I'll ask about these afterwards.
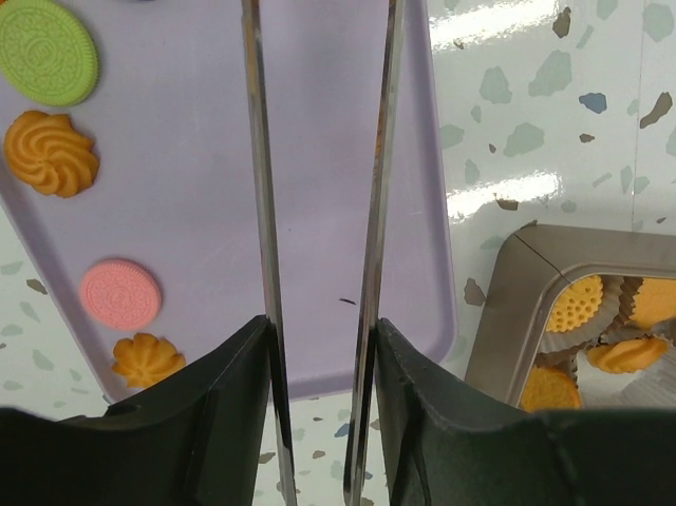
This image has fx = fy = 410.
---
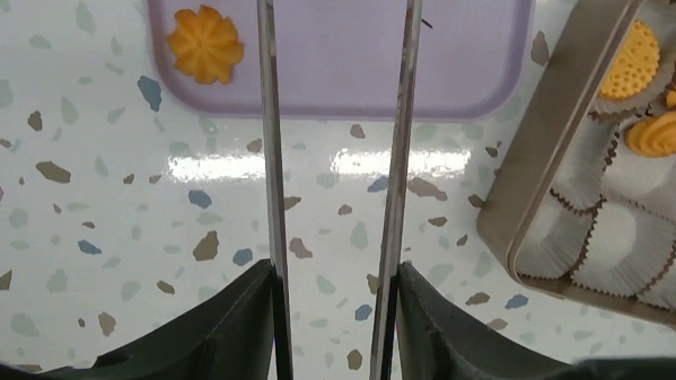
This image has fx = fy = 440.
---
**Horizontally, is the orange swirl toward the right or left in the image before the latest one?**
left

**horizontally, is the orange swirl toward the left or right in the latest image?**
right

